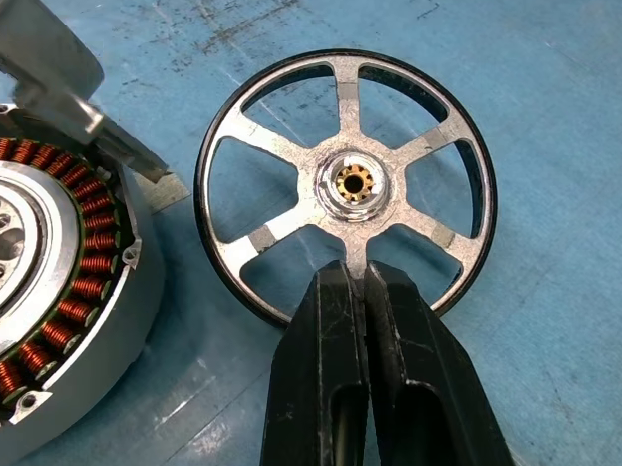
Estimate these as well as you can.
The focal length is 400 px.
Give me the depth of the point at 446,287. -> 0.126 m
Which is farther out, the point at 44,208 or the point at 526,304? -> The point at 526,304
What's the spatial distance between the point at 36,224 and the point at 92,13? -> 0.134 m
